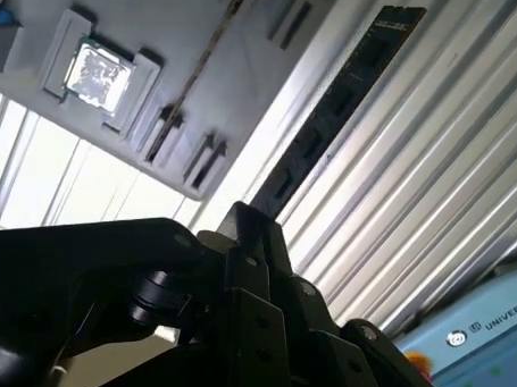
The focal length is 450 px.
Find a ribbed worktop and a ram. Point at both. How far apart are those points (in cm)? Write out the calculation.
Ribbed worktop: pixel (464, 169), depth ≈ 33.9 cm
Ram: pixel (339, 102), depth ≈ 14.1 cm
Gap in the image plane ≈ 14.2 cm
Depth gap = 33.9 - 14.1 = 19.8 cm
Total distance = √(gap in the image plane² + depth gap²) = √(14.2² + 19.8²) = 24.4 cm
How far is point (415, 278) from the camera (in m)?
0.39
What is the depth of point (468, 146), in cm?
33.0
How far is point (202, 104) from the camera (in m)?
0.30
